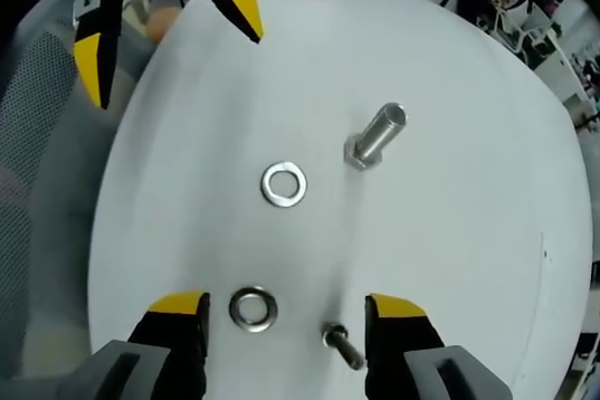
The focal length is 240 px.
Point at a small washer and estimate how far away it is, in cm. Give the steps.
Pixel: (275, 199)
Opposite edges: (267, 168), (299, 200)
Size in pixels = sqrt((299 - 267)^2 + (200 - 168)^2) = 45 px
True size ≈ 3.5 cm
Depth = focal length * true size / size in pixels = 240 * 3.5 / 45 = 18.7 cm
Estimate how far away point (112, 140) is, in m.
0.19
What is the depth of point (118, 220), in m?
0.17
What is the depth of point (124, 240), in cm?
16.9
